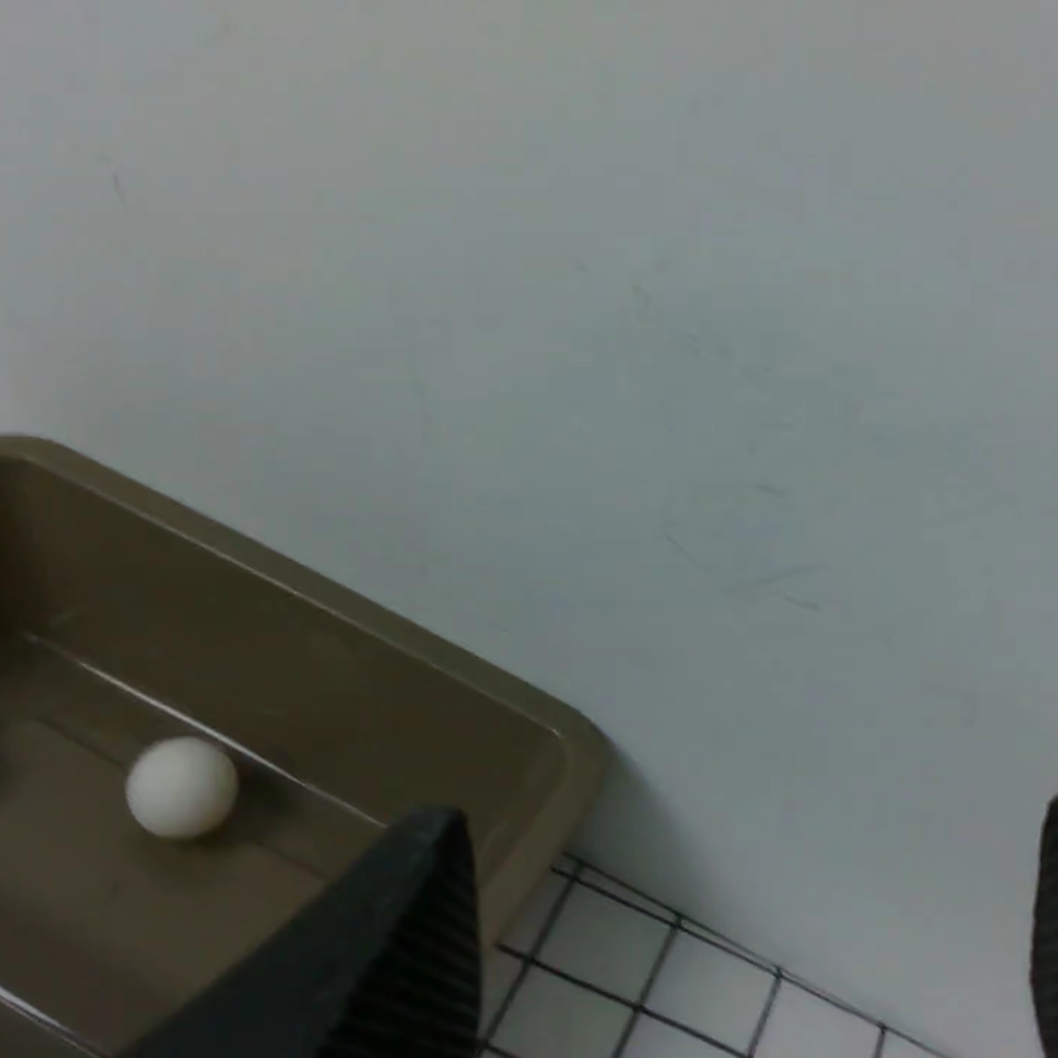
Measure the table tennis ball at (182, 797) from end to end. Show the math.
Real size: about 4.0 cm
Endpoints: (182, 736), (182, 838)
Size in pixels = 838 - 736 = 102 px
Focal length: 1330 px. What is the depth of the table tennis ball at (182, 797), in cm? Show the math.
Distance = focal length * real size / size in pixels = 1330 * 4.0 / 102 = 52.2 cm
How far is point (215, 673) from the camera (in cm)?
57.0
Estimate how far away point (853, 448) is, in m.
0.39
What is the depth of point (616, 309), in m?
0.40
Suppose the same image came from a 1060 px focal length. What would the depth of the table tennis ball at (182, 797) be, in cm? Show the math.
Distance = focal length * real size / size in pixels = 1060 * 4.0 / 102 = 41.6 cm
